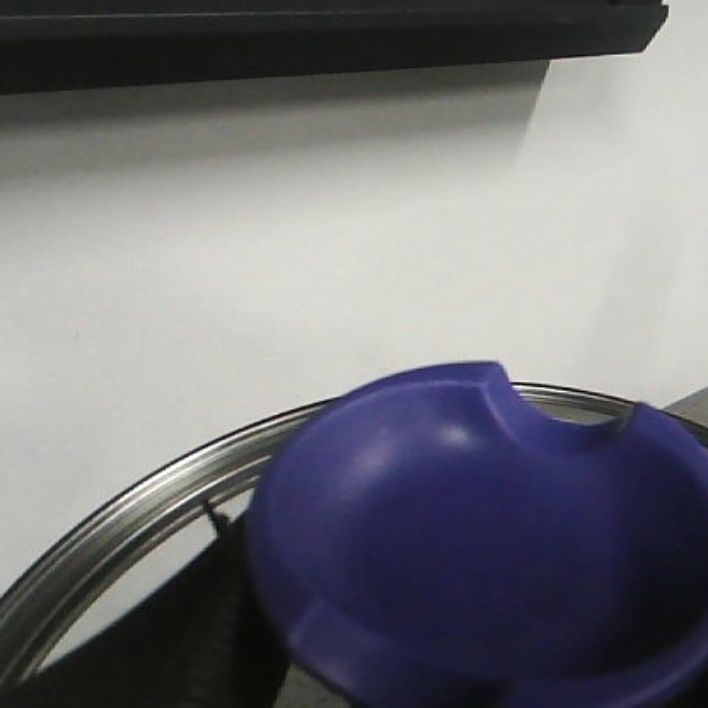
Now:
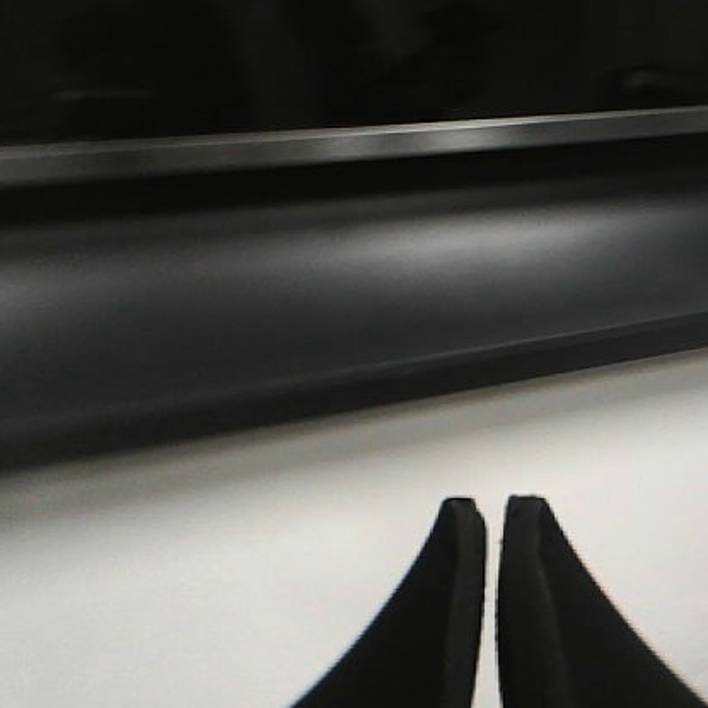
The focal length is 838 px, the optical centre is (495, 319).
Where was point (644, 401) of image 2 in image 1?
[346, 146]
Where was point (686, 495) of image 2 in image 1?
[394, 267]
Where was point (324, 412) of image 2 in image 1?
out of view
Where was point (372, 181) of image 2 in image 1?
out of view
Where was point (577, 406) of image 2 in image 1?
[255, 145]
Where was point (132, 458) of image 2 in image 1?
out of view
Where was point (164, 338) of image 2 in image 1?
out of view
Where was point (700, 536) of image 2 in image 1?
[407, 315]
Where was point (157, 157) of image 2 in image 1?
out of view
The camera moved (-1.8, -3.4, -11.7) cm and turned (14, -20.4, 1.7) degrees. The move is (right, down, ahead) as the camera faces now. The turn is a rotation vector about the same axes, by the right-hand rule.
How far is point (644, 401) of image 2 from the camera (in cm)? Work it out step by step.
In image 1: (346, 146)
Lens distortion: small
Corrected for the turn = (346, 146) rotated by (-14, 20.4, -1.7) degrees = (647, 355)
Shift in y = 355 - 401 = -46 px
Pixels from centre = 355 - 319 = 36 px
Depth = (focal length * move down - pixels from centre * move ahead) / shift = (838 * (-3.4) - 36 * (-11.7)) / (-46) = (-2849.2 - (-421.2)) / (-46) = -2428 / (-46) = 52.8 cm
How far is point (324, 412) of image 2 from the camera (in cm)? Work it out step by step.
In image 1: out of view, so can't triangulate
Depth by eye: about 38.6 cm
